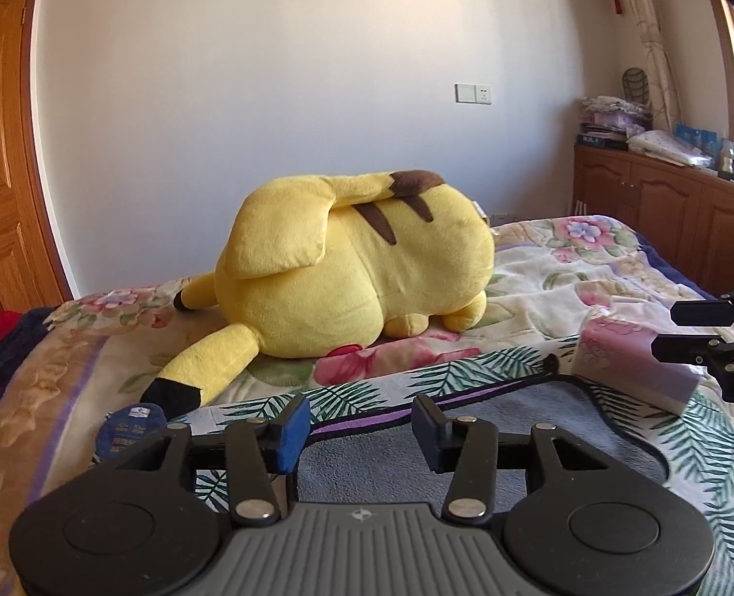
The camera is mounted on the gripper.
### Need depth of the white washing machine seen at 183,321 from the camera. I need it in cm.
There isn't a white washing machine in this view.

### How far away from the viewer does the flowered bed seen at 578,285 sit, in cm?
57.0 centimetres

